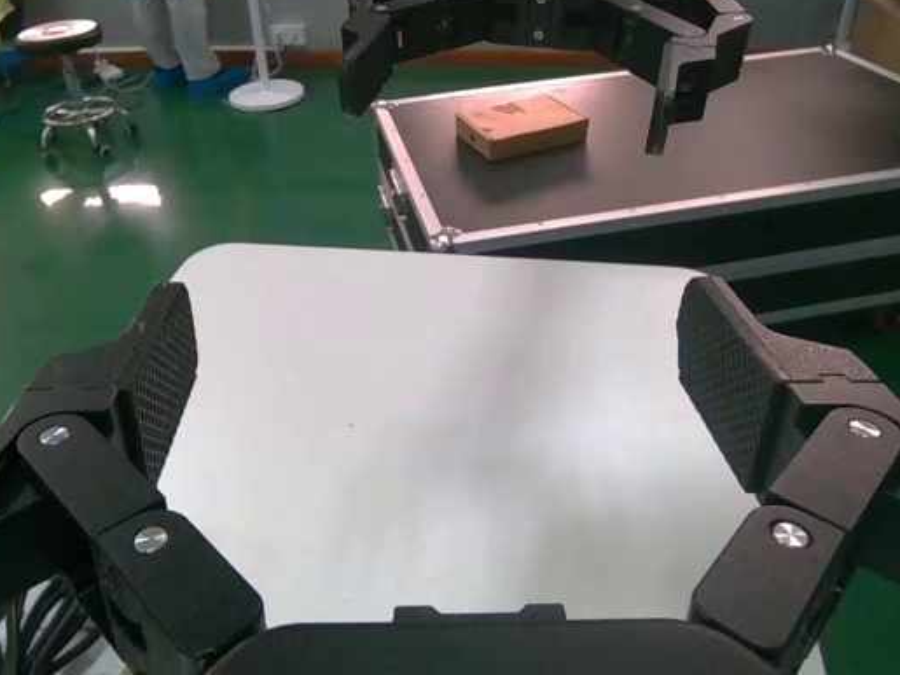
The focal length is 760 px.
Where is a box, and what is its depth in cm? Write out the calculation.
Pixel: (530, 125)
Opposite edges: (461, 141), (578, 114)
Size in pixels = √((578 - 461)² + (141 - 114)²) = 120 px
True size ≈ 26.6 cm
Distance = focal length × true size / size in pixels = 760 × 26.6 / 120 = 168.5 cm
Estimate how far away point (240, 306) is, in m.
0.768
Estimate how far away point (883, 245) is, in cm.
152.5
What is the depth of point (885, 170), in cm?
147.3
